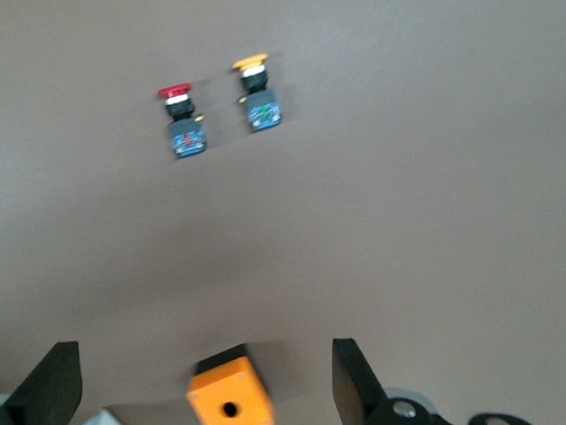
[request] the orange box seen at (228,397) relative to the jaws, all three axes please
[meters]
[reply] 0.006 meters right, 0.216 meters down and 0.312 meters forward to get there.
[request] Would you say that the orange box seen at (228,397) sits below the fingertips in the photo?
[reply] Yes.
